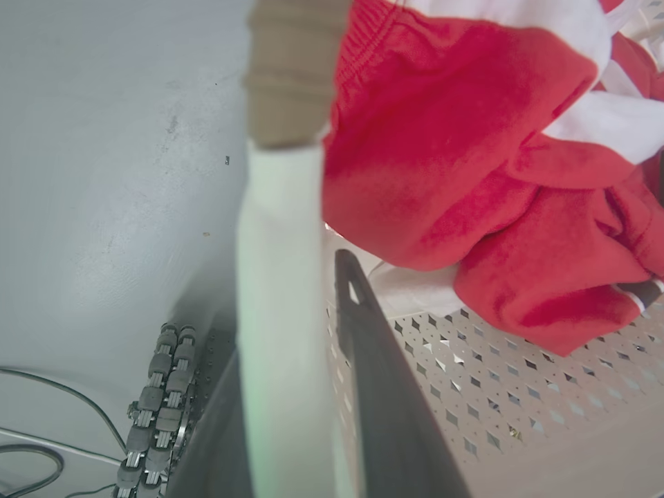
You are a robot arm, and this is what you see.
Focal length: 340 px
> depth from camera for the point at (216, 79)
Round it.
14 inches
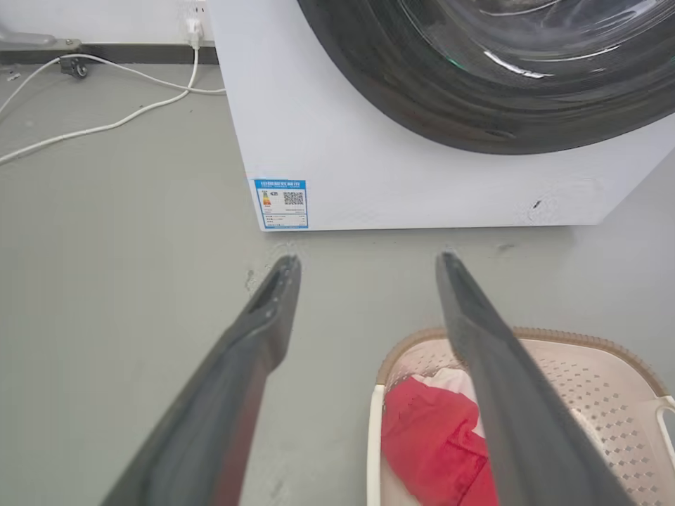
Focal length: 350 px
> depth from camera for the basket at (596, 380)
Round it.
14 inches
